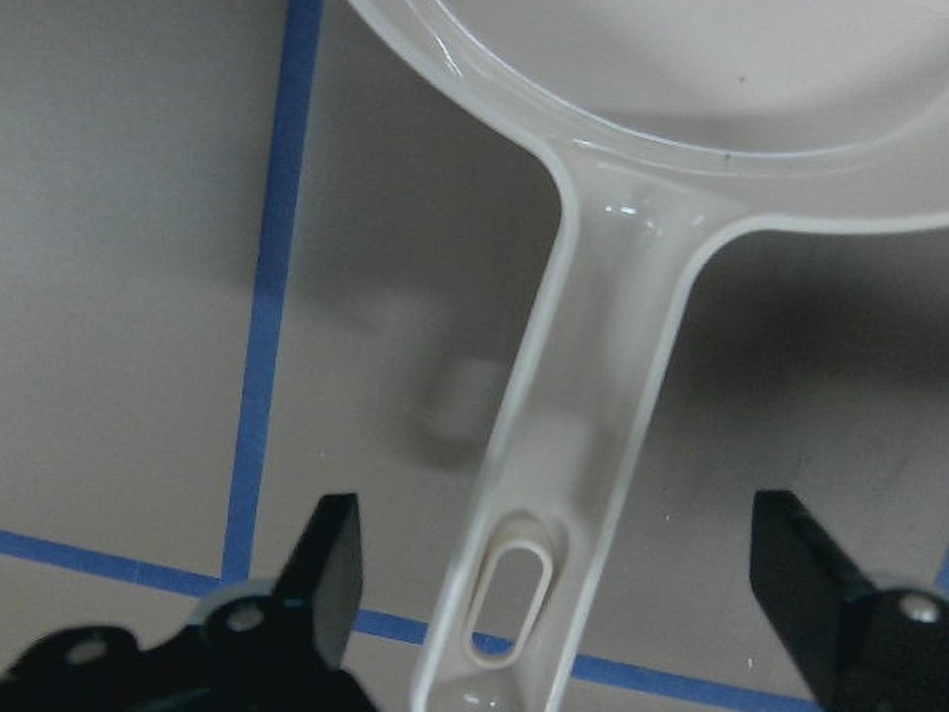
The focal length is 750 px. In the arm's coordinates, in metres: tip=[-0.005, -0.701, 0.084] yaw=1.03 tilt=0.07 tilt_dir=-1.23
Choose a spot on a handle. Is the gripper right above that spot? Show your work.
Handle: at (637, 238)
Where the gripper would land: (557, 481)
Offset right in the image ~ 0.018 m
Offset up in the image ~ 0.053 m
Image right, in the arm's axes = (cos(yaw), sin(yaw)) = (cos(1.03), sin(1.03)) = (0.515, 0.857)
Image up, in the arm's axes = (-sin(yaw), cos(yaw)) = (-0.857, 0.515)
Move = offset right * image right + offset up * image up = 0.018 * (0.515, 0.857) + 0.053 * (-0.857, 0.515) = (-0.036, 0.043) m
Goal = tip + move = (-0.005, -0.701) + (-0.036, 0.043) = (-0.041, -0.658) m
Distance to move = sqrt((-0.036)**2 + 0.043**2) = 0.056 m
Lined up (within 0.02 m)? 0.056 >= 0.02, so no
